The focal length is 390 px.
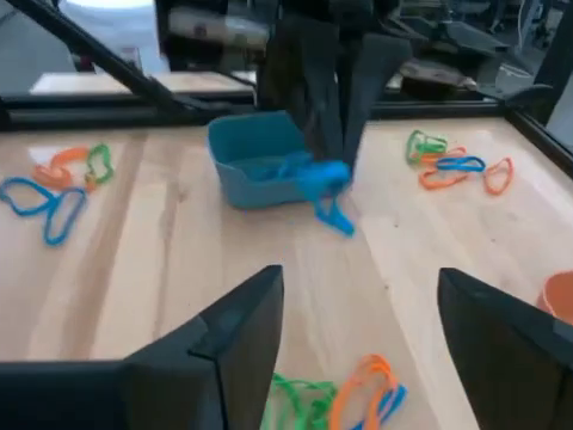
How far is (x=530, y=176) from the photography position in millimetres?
467

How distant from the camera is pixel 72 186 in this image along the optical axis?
437 millimetres

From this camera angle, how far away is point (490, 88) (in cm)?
60.7

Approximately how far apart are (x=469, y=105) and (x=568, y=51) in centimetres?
134.9

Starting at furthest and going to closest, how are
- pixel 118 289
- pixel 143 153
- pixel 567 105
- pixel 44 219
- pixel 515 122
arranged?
pixel 567 105 > pixel 515 122 > pixel 143 153 > pixel 44 219 > pixel 118 289

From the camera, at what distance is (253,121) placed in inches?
17.45

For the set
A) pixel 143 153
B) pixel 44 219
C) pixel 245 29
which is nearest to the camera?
pixel 245 29

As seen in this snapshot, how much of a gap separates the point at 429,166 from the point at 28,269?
43.6cm

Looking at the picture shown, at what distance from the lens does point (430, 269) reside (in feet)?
1.152

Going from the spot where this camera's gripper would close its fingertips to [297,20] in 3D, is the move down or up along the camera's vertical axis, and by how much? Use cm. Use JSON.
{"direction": "up", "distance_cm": 11.2}

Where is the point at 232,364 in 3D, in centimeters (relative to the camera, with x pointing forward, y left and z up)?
(6.7, 0.9, -2.5)

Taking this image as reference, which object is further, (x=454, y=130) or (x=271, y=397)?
(x=454, y=130)

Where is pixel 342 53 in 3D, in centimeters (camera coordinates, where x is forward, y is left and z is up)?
(20.7, -3.1, 8.8)

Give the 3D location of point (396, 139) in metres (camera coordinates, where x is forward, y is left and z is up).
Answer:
(0.527, -0.155, 0.106)

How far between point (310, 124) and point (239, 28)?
62mm

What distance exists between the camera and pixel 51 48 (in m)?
2.714

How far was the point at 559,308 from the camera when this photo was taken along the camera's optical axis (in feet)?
0.952

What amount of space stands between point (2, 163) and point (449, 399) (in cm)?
51.9

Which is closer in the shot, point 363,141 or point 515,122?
point 363,141

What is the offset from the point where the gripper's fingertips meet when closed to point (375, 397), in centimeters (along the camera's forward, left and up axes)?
(15.5, -4.1, -10.8)

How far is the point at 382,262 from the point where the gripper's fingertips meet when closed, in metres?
0.261

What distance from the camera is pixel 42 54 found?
2618 mm

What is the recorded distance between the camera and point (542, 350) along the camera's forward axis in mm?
59

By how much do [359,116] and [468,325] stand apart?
0.444ft

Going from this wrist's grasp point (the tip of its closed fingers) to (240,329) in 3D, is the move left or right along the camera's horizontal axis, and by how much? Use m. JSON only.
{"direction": "left", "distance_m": 0.030}

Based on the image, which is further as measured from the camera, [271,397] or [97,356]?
[97,356]

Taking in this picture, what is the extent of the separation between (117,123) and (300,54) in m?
0.408
